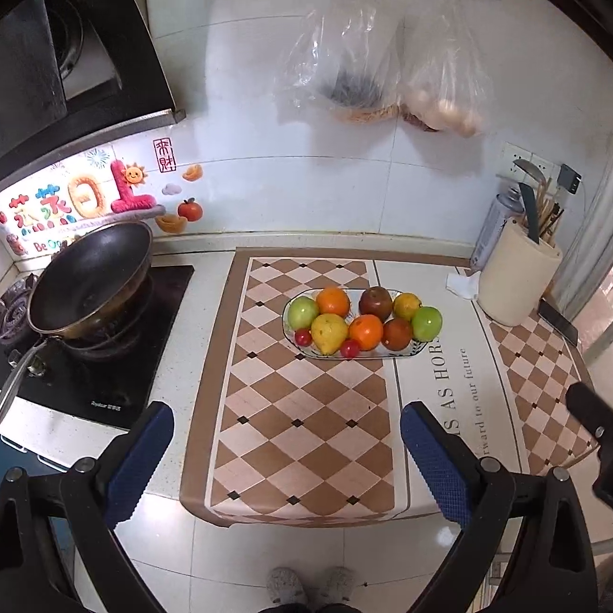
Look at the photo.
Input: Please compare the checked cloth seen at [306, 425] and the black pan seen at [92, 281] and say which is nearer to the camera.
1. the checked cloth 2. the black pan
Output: 1.
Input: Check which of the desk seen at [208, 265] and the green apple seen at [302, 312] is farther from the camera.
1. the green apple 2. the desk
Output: 2.
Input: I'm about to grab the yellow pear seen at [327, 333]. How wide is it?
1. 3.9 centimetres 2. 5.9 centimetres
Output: 2.
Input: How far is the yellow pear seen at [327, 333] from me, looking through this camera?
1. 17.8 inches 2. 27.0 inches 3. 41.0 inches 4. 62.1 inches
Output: 1.
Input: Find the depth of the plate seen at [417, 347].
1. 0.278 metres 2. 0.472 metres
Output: 2.
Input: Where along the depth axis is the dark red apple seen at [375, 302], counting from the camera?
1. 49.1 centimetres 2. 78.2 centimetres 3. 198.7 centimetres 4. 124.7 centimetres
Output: 1.
